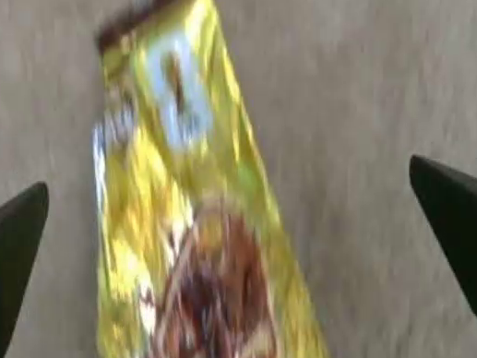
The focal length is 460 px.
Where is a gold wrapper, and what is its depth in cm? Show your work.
Position in the image: (214, 352)
Endpoints: (98, 271), (279, 211)
Size in pixels = √((279 − 98)² + (271 − 211)²) = 191 px
Physical size ≈ 6.5 cm
Distance from the camera = focal length × physical size / size in pixels = 460 × 6.5 / 191 = 15.7 cm
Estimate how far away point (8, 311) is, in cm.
9.9
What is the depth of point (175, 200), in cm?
15.8
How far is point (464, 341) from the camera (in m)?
0.17
